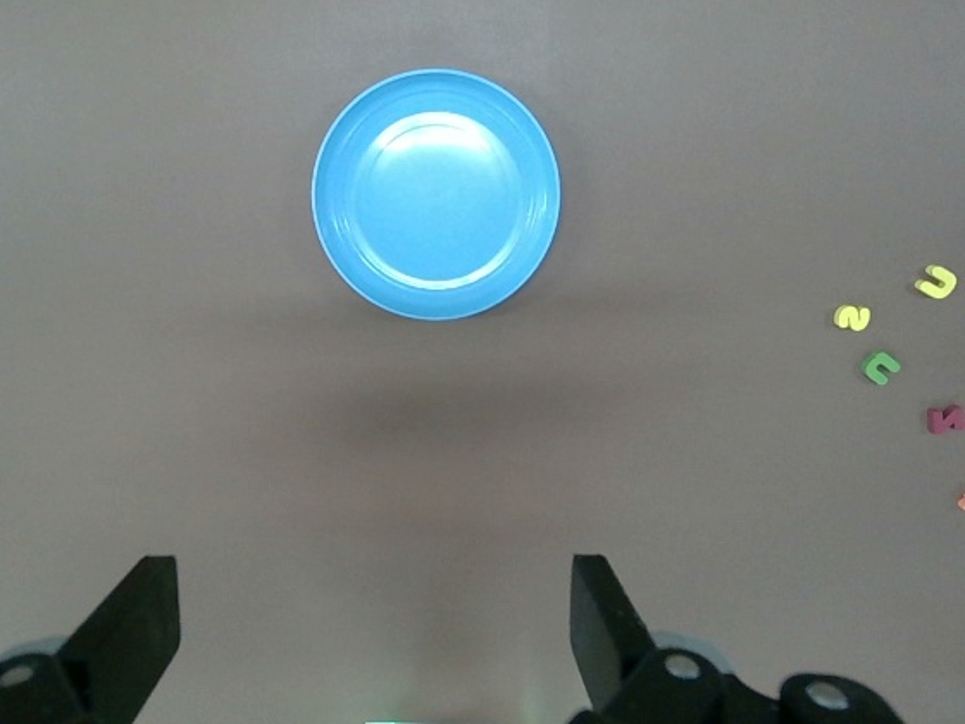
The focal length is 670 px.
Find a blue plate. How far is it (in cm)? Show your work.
Pixel: (435, 171)
Opposite edges: (435, 69), (435, 319)
Size in pixels = 319 − 69 = 250 px
Actual size ≈ 19.7 cm
Distance from the camera = focal length × actual size ÷ size in pixels = 670 × 19.7 ÷ 250 = 52.8 cm
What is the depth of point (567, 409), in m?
0.586
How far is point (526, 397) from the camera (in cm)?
58.6
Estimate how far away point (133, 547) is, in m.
0.644
